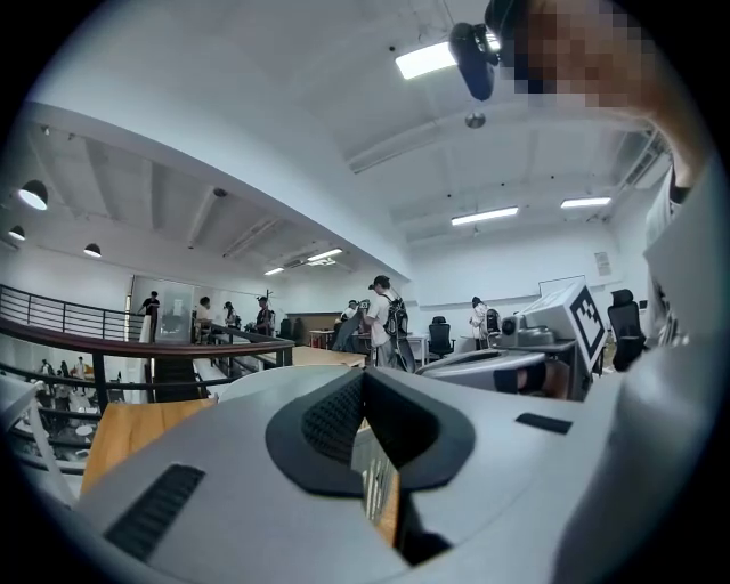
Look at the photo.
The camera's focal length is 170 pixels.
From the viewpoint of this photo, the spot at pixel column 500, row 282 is 3.3m away.
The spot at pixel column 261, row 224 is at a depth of 3.5m.
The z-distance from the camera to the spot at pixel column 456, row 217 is 2.6m.
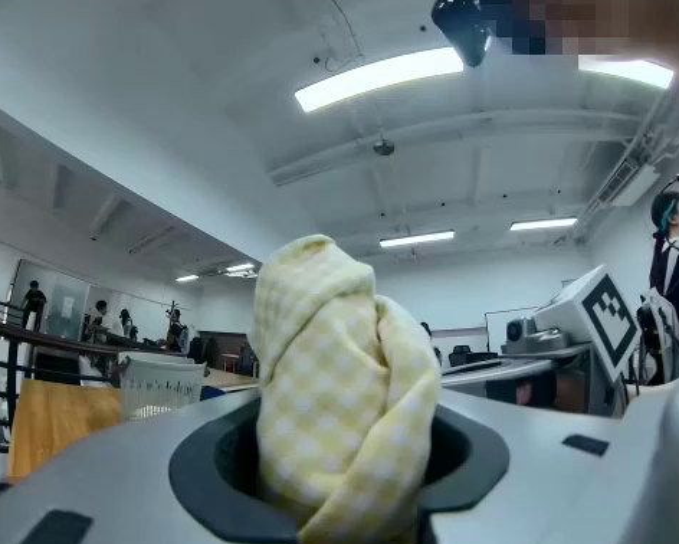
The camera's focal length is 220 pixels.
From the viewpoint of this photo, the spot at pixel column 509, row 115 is 1.8m away.
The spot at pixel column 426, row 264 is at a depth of 4.4m.
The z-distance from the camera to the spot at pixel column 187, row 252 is 5.0m.
